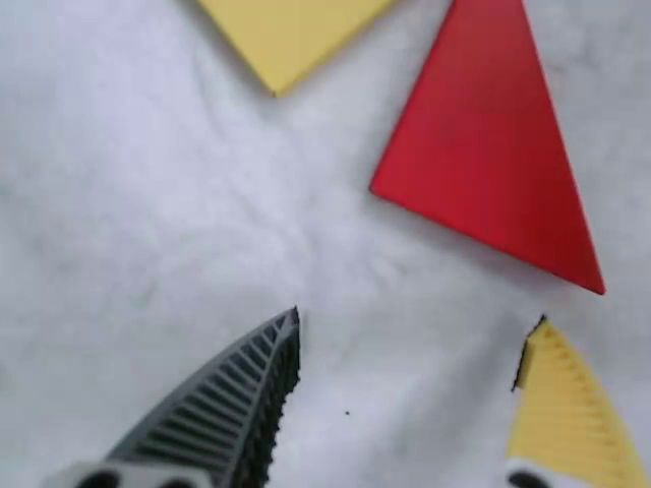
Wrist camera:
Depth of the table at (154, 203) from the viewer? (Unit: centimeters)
13 centimeters
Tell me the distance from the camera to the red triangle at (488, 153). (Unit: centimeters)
12 centimeters
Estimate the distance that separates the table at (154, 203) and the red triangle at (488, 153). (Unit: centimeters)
9 centimeters
